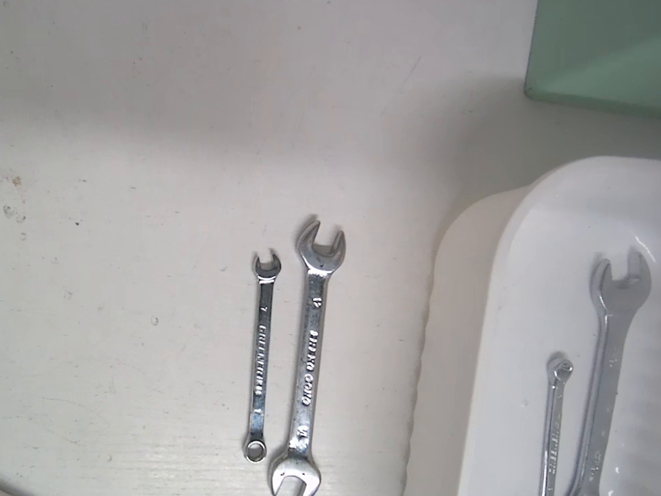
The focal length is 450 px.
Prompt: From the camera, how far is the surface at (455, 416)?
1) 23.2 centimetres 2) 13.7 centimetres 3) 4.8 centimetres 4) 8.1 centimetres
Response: 1) 23.2 centimetres

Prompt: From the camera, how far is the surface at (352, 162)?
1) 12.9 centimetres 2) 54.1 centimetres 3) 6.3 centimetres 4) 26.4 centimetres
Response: 4) 26.4 centimetres

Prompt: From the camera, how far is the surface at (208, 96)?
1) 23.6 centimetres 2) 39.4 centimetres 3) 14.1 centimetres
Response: 1) 23.6 centimetres

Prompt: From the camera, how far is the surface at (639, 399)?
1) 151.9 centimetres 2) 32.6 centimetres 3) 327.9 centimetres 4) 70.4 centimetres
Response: 2) 32.6 centimetres

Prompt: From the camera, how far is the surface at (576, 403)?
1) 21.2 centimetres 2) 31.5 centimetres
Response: 2) 31.5 centimetres

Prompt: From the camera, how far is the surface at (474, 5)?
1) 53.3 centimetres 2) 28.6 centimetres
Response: 2) 28.6 centimetres

